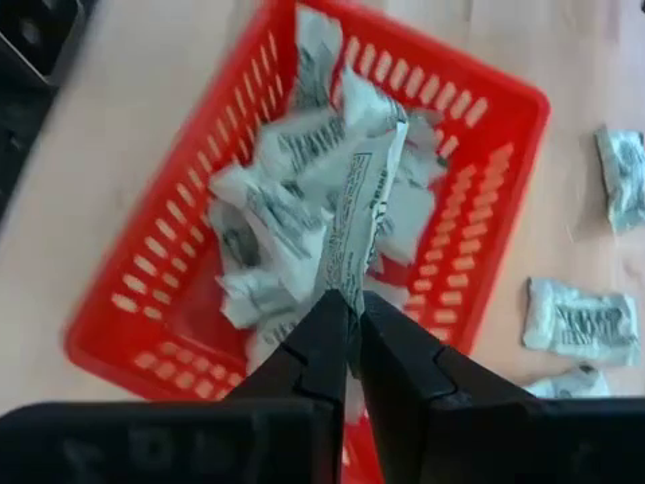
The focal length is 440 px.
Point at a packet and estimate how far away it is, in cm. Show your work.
Position in the image: (579, 324)
Edge pixels: (528, 311), (638, 335)
Size in pixels = √((638 − 528)² + (335 − 311)²) = 113 px
True size ≈ 5.0 cm
Depth = focal length × true size / size in pixels = 440 × 5.0 / 113 = 19.5 cm
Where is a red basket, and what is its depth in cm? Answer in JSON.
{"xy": [152, 336], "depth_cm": 16.4}
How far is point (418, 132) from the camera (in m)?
0.181
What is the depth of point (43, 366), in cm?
17.1
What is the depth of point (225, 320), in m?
0.180
